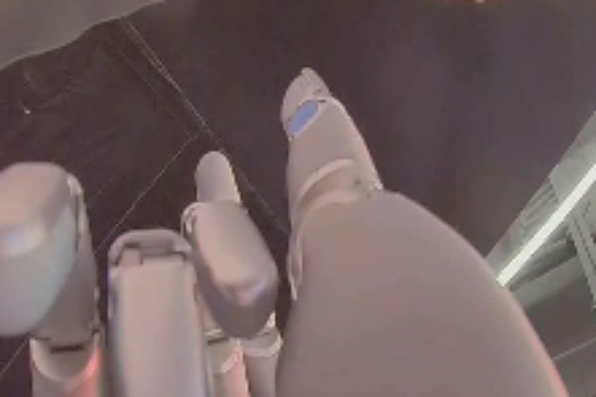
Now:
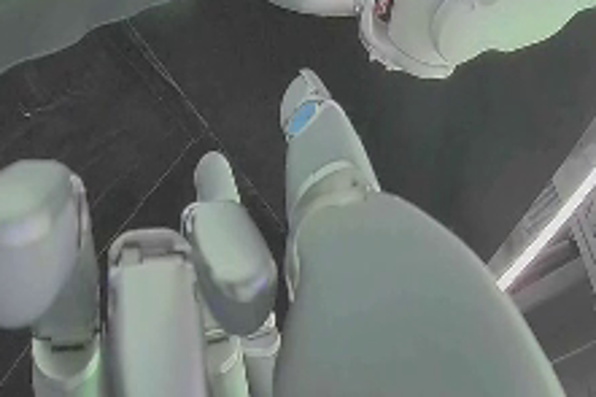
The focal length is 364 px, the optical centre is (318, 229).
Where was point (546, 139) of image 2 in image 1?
[542, 138]
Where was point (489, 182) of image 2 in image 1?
[486, 180]
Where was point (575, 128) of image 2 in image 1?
[572, 127]
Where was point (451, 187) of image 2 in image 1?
[448, 186]
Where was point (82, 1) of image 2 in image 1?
[81, 0]
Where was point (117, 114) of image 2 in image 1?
[115, 112]
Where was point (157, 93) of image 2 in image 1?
[156, 90]
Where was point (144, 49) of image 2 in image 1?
[142, 48]
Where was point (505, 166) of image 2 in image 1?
[502, 164]
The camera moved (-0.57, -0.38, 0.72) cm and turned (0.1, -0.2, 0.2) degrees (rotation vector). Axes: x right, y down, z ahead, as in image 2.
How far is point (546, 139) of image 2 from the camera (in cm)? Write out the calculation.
Same point in image 1: (542, 138)
Lens distortion: too large to triangulate
Estimated depth: about 122.5 cm
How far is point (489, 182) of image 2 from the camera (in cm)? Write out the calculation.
Same point in image 1: (486, 180)
Lens distortion: too large to triangulate
Estimated depth: about 125.1 cm
